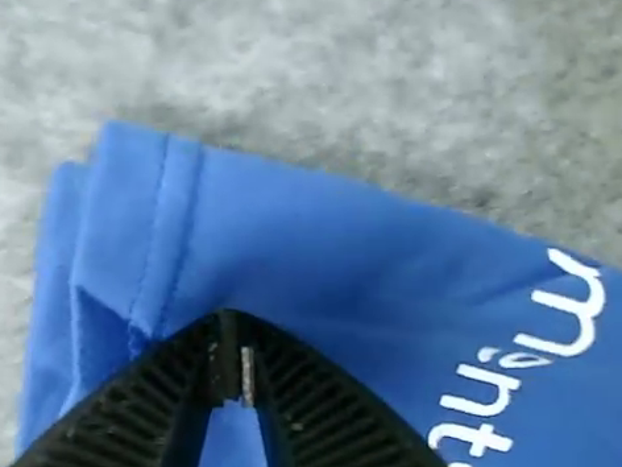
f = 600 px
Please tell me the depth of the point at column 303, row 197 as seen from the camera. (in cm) 10.6 centimeters
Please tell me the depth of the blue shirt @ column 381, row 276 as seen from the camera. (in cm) 11.5 centimeters
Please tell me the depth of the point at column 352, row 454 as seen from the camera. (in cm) 8.8 centimeters
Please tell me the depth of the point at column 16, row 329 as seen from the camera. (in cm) 11.2 centimeters
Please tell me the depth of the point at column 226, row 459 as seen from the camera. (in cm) 12.7 centimeters
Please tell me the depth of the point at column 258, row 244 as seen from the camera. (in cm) 11.0 centimeters
